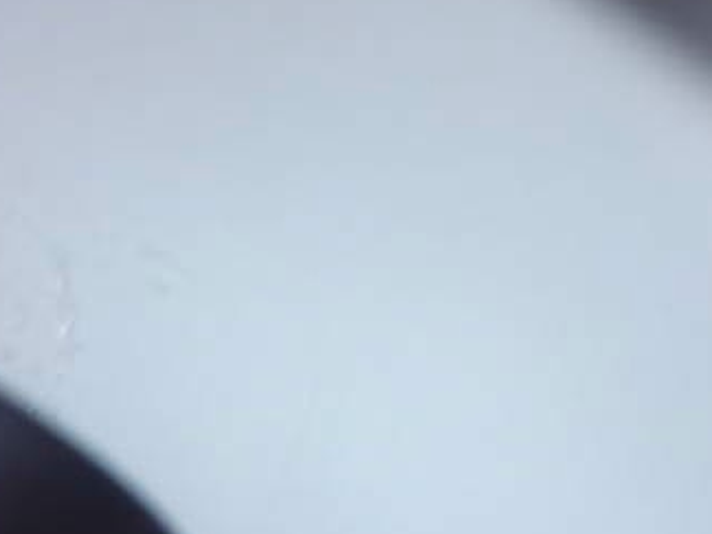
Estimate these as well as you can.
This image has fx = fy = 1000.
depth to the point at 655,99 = 387 millimetres.
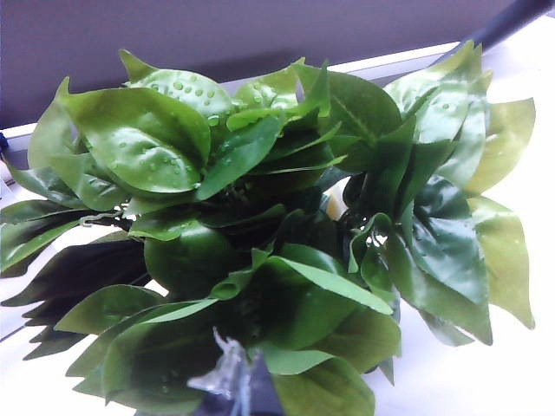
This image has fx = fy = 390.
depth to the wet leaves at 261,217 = 184 millimetres.
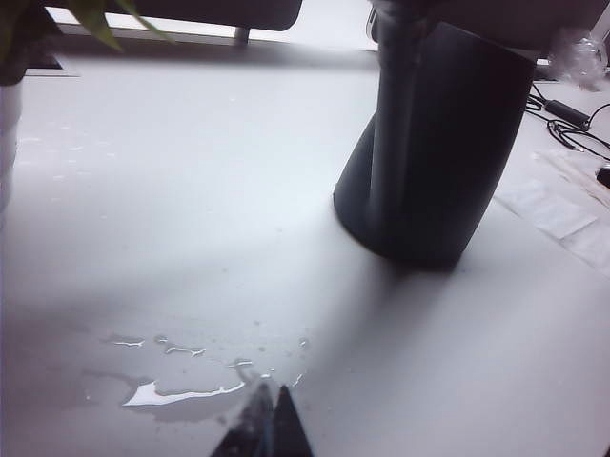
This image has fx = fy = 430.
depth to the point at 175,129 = 438 millimetres.
